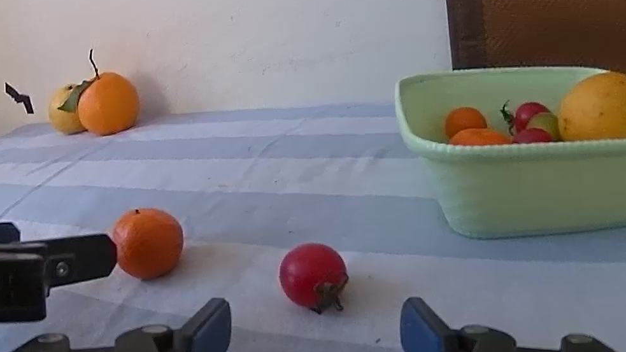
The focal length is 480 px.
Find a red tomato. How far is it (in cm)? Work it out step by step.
Pixel: (311, 274)
Edges: (280, 269), (345, 284)
Apparent span = sqrt((345 - 280)^2 + (284 - 269)^2) = 67 px
Real span ≈ 2.8 cm
Distance from the camera = focal length * real span / apparent span = 480 * 2.8 / 67 = 20.1 cm
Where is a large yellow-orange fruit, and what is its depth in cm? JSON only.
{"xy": [609, 104], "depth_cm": 22.7}
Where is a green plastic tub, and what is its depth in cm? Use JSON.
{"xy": [577, 185], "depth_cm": 19.1}
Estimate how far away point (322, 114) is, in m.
0.487
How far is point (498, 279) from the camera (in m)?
0.197
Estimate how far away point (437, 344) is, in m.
0.095
